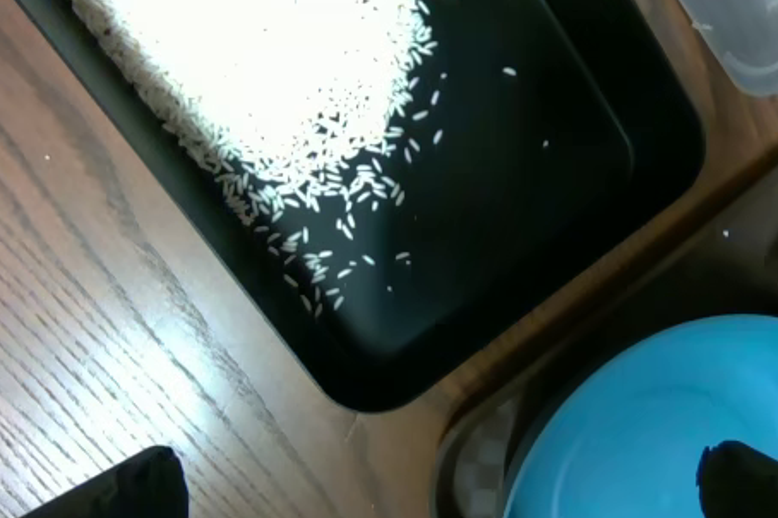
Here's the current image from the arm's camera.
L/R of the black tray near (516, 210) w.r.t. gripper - right
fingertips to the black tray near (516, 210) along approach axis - 17.2 cm
